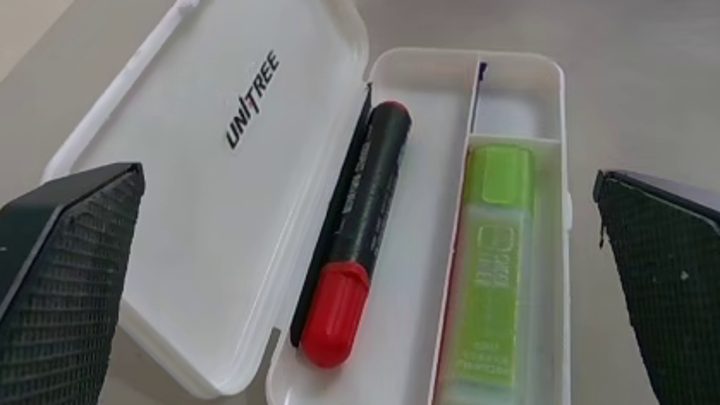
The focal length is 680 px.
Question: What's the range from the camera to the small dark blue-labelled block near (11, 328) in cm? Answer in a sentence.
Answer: The camera's distance to the small dark blue-labelled block near (11, 328) comes out to 6.2 centimetres.

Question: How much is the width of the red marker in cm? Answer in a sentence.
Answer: The physical width of the red marker comes out to 1.6 centimetres.

